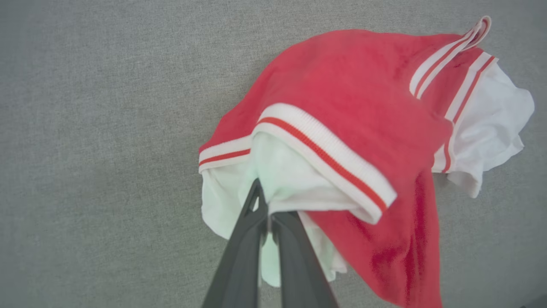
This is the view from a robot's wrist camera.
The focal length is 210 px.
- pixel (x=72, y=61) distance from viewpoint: 183 mm
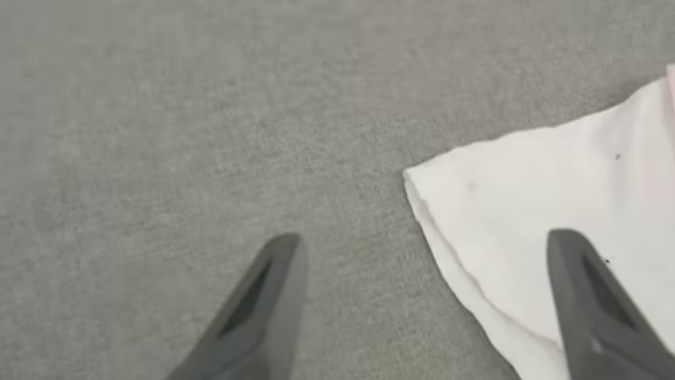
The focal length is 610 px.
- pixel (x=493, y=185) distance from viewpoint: 232 mm
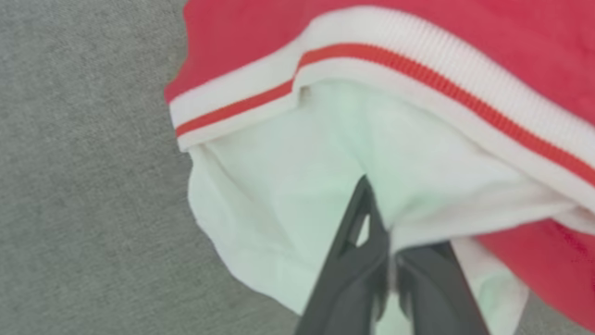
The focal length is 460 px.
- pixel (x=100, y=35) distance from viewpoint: 197 mm
